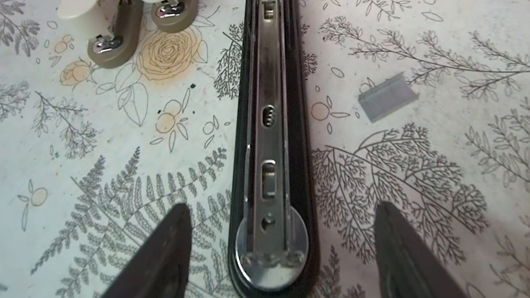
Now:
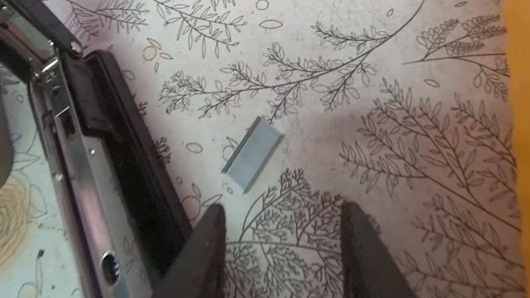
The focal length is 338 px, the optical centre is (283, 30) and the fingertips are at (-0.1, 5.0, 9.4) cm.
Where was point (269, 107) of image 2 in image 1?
[412, 73]
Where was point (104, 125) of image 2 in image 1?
[286, 20]
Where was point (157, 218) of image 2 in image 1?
[296, 105]
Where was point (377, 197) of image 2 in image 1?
[491, 181]
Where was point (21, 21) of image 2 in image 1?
out of view
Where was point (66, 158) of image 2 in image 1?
[259, 31]
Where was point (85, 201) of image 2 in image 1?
[263, 65]
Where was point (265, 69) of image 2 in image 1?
[416, 45]
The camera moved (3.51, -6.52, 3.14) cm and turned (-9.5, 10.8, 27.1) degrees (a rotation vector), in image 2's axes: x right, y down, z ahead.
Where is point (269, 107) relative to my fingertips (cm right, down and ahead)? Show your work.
Match in image 1: (412, 73)
Lens distortion: small
With the camera's turn undone = (412, 73) rotated by (9.5, -10.8, -27.1) degrees = (338, -28)
Shift in y = -28 - 107 = -135 px
Pixels from centre = -28 - 30 = -58 px
Depth = (focal length * move down - pixels from centre * move ahead) / shift = (338 * (-6.52) - (-58) * 3.14) / (-135) = (-2203.76 - (-182.12)) / (-135) = -2021.64 / (-135) = 15.0 cm
Right of the camera ≈ -0.6 cm
Down from the camera ≈ 3.2 cm
From the fingertips = (right, down, depth) - fingertips = (-0.6, 3.2, 15.0) - (-0.1, 5.0, 9.4) = (-0.5, -1.8, 5.6) cm
Between the fingers? no
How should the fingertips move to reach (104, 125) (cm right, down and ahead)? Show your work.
Match in image 1: (286, 20)
Lens distortion: small
With the camera's turn undone = (286, 20) rotated by (9.5, -10.8, -27.1) degrees = (205, -21)
Shift in y = -21 - 125 = -146 px
Pixels from centre = -21 - 30 = -51 px
Depth = (focal length * move down - pixels from centre * move ahead) / shift = (338 * (-6.52) - (-51) * 3.14) / (-146) = (-2203.76 - (-160.14)) / (-146) = -2043.62 / (-146) = 14.0 cm
Right of the camera ≈ -7.4 cm
Down from the camera ≈ 3.7 cm
From the fingertips = (right, down, depth) - fingertips = (-7.4, 3.7, 14.0) - (-0.1, 5.0, 9.4) = (-7.3, -1.3, 4.6) cm
Between the fingers? no
